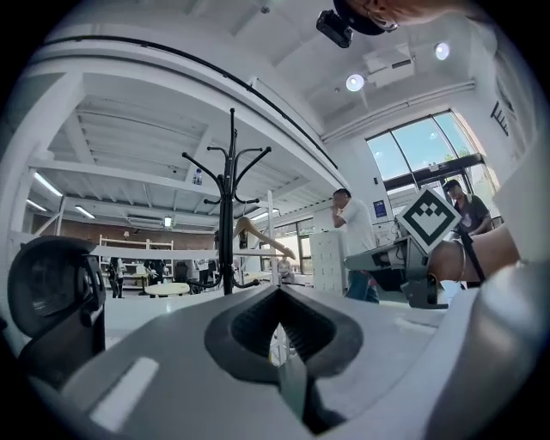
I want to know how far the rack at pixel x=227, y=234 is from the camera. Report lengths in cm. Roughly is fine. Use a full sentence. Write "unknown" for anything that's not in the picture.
The distance from the camera to the rack at pixel x=227, y=234 is 44 cm.
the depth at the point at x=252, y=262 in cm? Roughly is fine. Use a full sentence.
Seen from the camera, the point at x=252, y=262 lies at a depth of 550 cm.
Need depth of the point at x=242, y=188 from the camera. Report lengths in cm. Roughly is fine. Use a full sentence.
The estimated depth of the point at x=242, y=188 from the camera is 285 cm.
